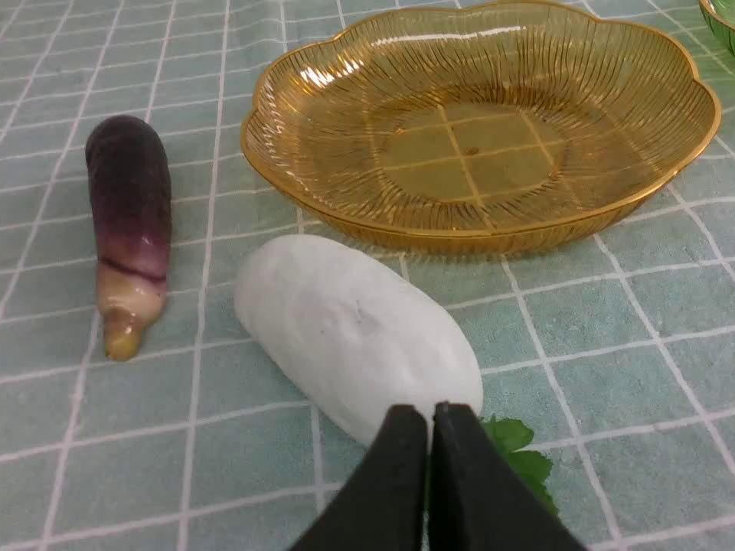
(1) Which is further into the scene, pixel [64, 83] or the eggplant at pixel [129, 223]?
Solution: It would be pixel [64, 83].
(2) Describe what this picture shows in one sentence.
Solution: A dark gripper reaches over a checked cloth holding a see-through amber dish, a smooth white oblong object, a purple eggplant-like item and some green leaves.
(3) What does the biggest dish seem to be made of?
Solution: It seems to be made of clear tinted plastic or glass.
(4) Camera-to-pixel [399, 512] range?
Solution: About 3.2 inches from the camera.
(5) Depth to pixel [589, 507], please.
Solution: Pixel [589, 507] sits about 9.0 inches away.
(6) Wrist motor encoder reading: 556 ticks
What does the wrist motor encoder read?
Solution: 556 ticks
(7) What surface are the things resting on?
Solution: A grey-green cloth with white grid lines
